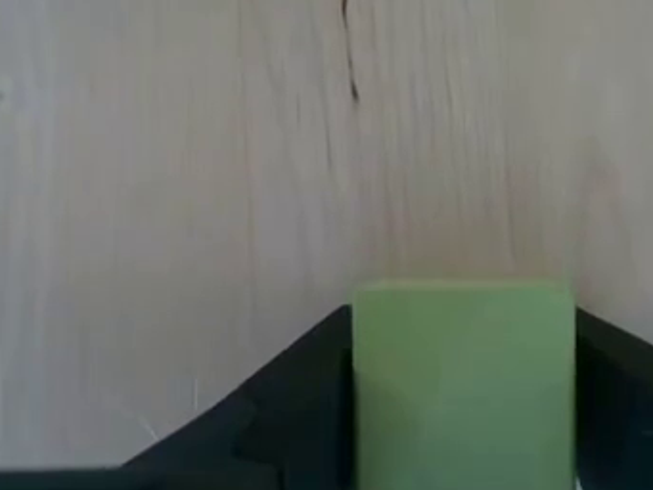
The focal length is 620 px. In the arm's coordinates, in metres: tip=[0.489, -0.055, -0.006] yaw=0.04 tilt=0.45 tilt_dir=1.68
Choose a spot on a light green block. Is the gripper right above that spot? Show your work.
Light green block: at (464, 395)
Where the gripper would land: (474, 337)
Error right in the picture ≈ -0.003 m
Error up in the picture ≈ -0.006 m
Picture right, in the arm's axes = (cos(yaw), sin(yaw)) = (cos(0.04), sin(0.04)) = (0.999, 0.040)
Picture up, in the arm's axes = (-sin(yaw), cos(yaw)) = (-0.040, 0.999)
Move = error right · picture right + error up · picture up = -0.003 · (0.999, 0.040) + (-0.006) · (-0.040, 0.999) = (-0.003, -0.006) m
Target = tip + move = (0.489, -0.055) + (-0.003, -0.006) = (0.486, -0.061) m
Distance to move = √((-0.003)² + (-0.006)²) = 0.007 m
Lined up (within 0.02 m)? 0.007 < 0.02, so yes
